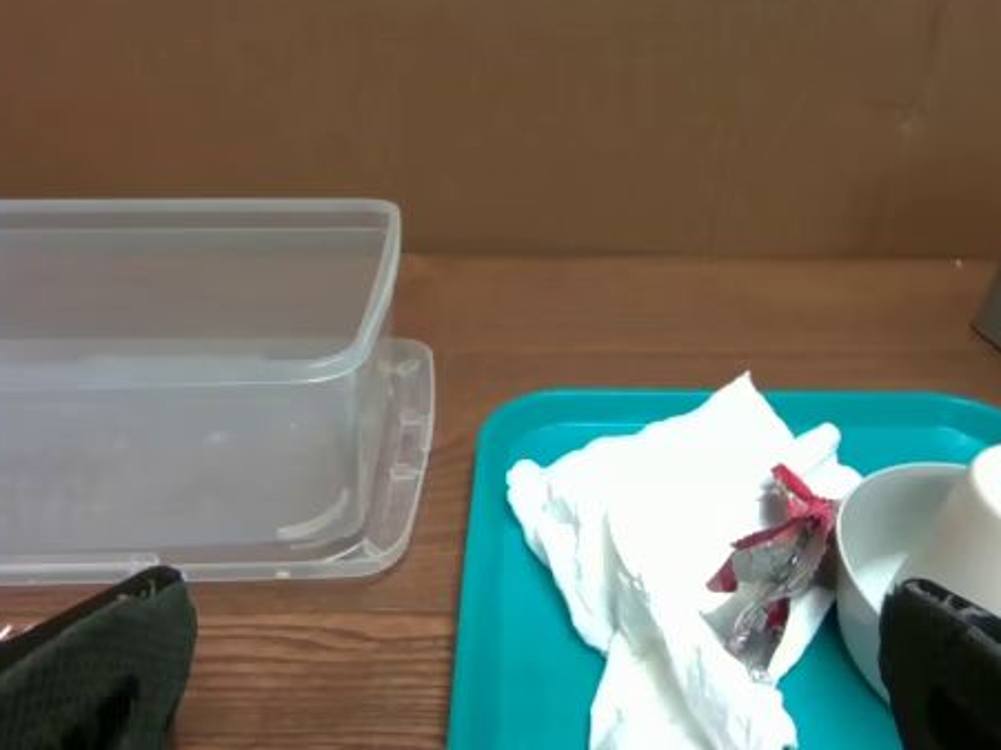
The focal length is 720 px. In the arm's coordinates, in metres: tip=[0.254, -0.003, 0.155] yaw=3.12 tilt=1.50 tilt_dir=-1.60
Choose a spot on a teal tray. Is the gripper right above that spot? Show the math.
Teal tray: pixel (527, 664)
Where the gripper would land: below the picture
Gap right in the picture: about 0.002 m
Gap up in the picture: about 0.110 m
Picture right, in the arm's axes = (cos(yaw), sin(yaw)) = (cos(3.12), sin(3.12)) = (-1.000, 0.022)
Picture up, in the arm's axes = (-sin(yaw), cos(yaw)) = (-0.022, -1.000)
Move = gap right * picture right + gap up * picture up = 0.002 * (-1.000, 0.022) + 0.110 * (-0.022, -1.000) = (-0.004, -0.110) m
Target = tip + move = (0.254, -0.003) + (-0.004, -0.110) = (0.250, -0.113) m
Length of the move = sqrt((-0.004)^2 + (-0.110)^2) = 0.110 m
Lined up (within 0.02 m)? 0.110 >= 0.02, so no
